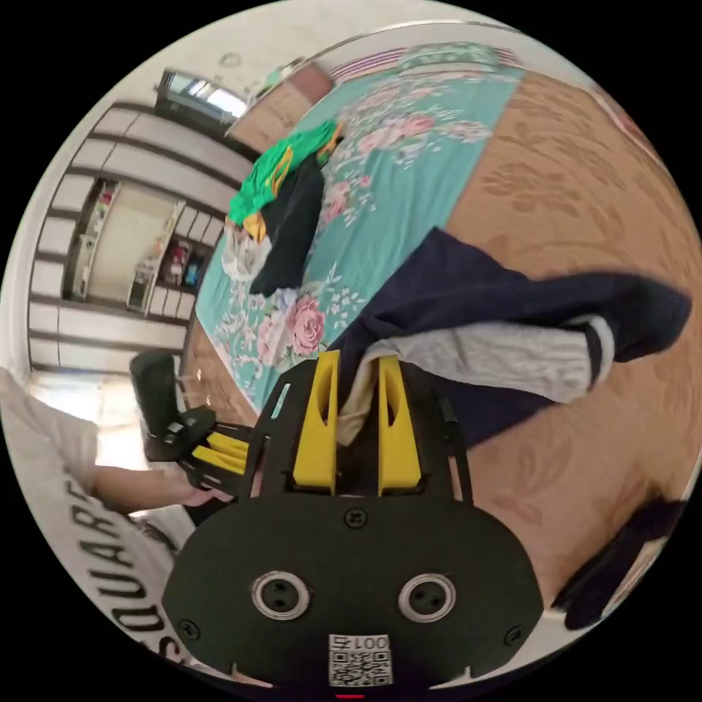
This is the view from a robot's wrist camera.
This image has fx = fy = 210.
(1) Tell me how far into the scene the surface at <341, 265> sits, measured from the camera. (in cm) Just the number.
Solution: 41.6
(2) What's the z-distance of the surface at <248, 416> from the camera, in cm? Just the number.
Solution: 174.9
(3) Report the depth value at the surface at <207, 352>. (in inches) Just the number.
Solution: 94.1
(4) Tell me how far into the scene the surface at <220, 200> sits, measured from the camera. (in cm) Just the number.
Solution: 205.0
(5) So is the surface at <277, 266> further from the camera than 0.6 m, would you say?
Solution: nope
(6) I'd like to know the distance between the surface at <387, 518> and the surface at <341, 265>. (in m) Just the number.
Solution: 0.444
